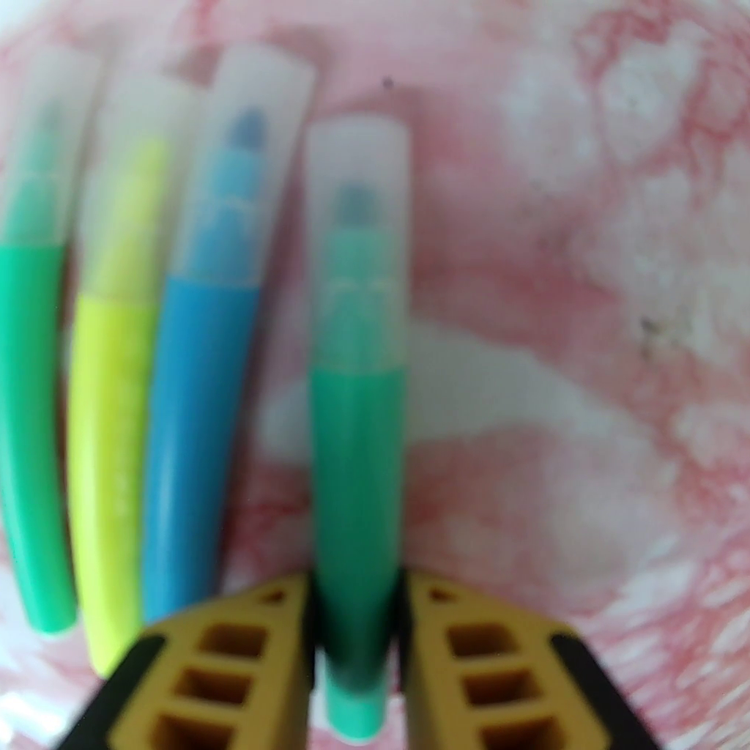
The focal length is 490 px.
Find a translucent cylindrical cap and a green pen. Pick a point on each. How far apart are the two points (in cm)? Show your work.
Translucent cylindrical cap: pixel (357, 154), depth ≈ 7.0 cm
Green pen: pixel (34, 220), depth ≈ 6.9 cm
Gap across the image ≈ 5.7 cm
Depth gap = 7.0 - 6.9 = 0.1 cm
Distance = √(gap across the image² + depth gap²) = √(5.7² + 0.1²) = 5.7 cm
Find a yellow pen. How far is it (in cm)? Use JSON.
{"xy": [149, 129], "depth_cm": 7.3}
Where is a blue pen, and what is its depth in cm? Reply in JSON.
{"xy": [259, 99], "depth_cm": 6.9}
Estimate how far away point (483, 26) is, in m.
0.068
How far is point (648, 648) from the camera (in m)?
0.100
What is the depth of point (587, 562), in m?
0.091
